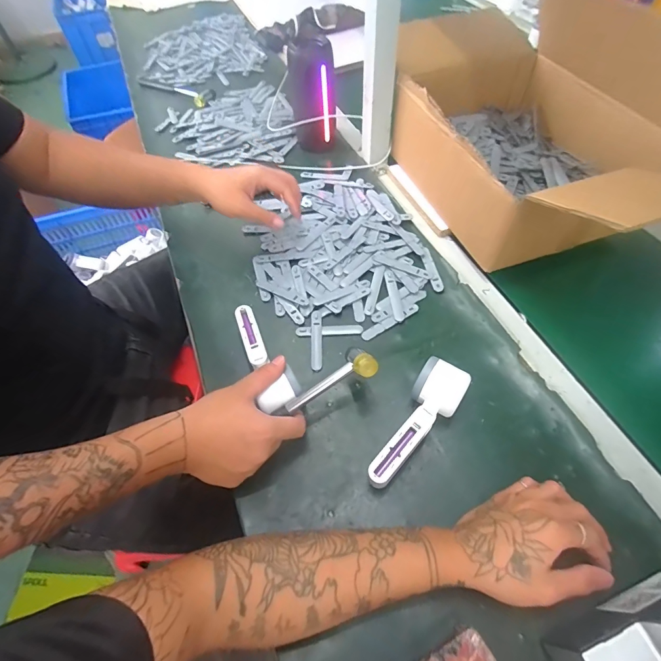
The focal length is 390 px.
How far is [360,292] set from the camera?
58.9 centimetres

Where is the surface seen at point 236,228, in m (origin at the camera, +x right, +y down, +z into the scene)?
(-0.170, -0.185, 0.700)

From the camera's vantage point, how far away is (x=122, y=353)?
56.8 centimetres

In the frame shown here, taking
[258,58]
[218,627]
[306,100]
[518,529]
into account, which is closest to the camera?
[218,627]

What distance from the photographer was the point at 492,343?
1.721 ft

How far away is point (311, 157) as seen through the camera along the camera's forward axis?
0.82 m

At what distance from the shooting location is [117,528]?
494 mm

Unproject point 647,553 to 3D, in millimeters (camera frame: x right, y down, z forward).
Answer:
(317, 223, 386)

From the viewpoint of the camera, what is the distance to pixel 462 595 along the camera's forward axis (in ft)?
1.24

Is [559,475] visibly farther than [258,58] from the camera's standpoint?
No

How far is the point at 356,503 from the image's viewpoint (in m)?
0.43

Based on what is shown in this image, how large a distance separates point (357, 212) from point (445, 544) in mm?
523

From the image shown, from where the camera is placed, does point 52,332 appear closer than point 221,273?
Yes

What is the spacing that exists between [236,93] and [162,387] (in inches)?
30.11

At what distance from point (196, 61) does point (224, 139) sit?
45.3cm

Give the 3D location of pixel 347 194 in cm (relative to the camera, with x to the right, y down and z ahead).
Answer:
(3.2, -25.1, 71.3)

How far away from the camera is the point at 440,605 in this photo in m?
0.37

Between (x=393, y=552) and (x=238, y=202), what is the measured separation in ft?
1.56

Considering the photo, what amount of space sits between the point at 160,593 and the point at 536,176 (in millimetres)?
729

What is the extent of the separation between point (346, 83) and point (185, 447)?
954 millimetres

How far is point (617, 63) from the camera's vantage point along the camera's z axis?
57.1 cm

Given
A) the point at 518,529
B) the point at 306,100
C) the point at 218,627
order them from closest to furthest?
the point at 218,627
the point at 518,529
the point at 306,100
